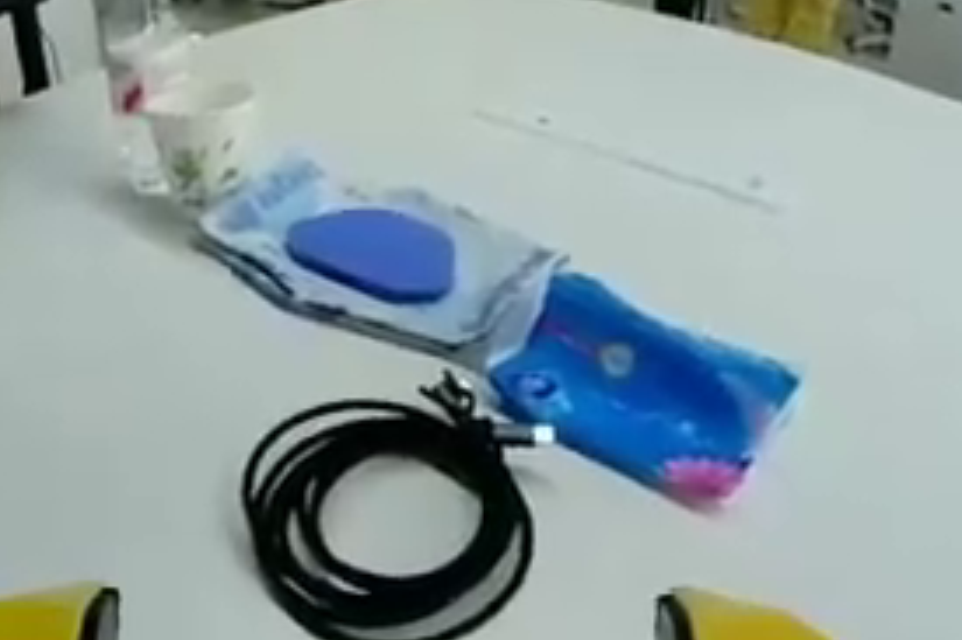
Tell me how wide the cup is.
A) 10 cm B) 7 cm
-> B)
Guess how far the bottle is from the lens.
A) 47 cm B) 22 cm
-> A)
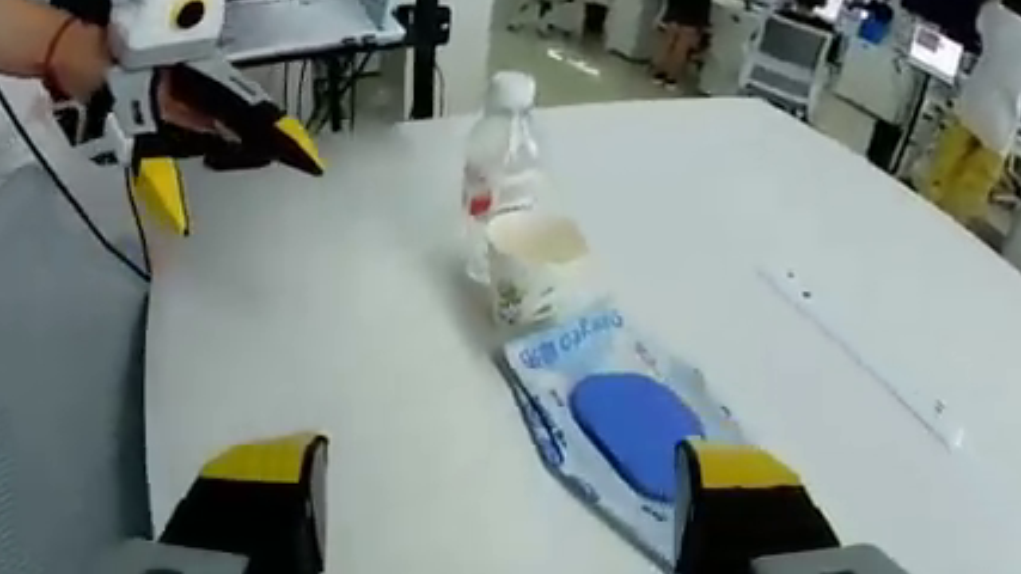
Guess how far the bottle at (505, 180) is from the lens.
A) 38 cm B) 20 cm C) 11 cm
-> A)
